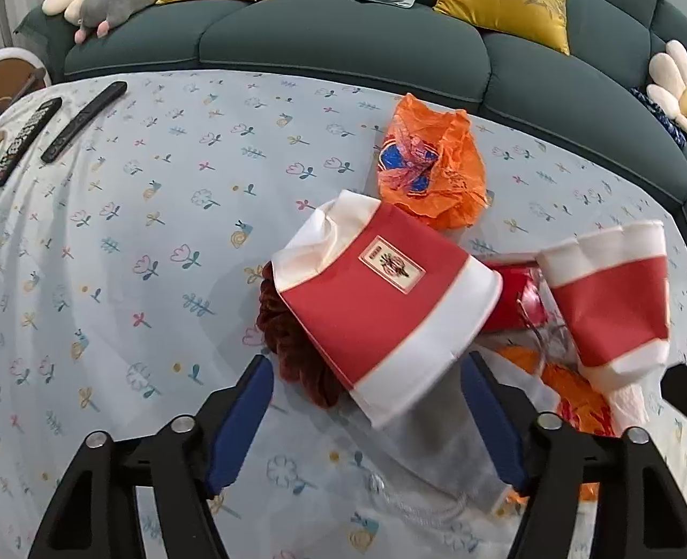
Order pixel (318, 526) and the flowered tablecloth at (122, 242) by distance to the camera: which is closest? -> pixel (318, 526)
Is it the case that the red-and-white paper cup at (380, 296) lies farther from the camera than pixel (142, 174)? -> nope
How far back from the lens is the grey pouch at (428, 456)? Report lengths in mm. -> 135 mm
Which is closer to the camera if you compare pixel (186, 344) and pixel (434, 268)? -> pixel (434, 268)
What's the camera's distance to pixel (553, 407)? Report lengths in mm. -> 123 mm
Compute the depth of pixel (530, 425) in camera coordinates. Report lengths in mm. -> 68 mm
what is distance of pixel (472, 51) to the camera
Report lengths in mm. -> 568 mm
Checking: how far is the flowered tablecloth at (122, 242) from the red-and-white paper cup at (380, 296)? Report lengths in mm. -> 190 mm
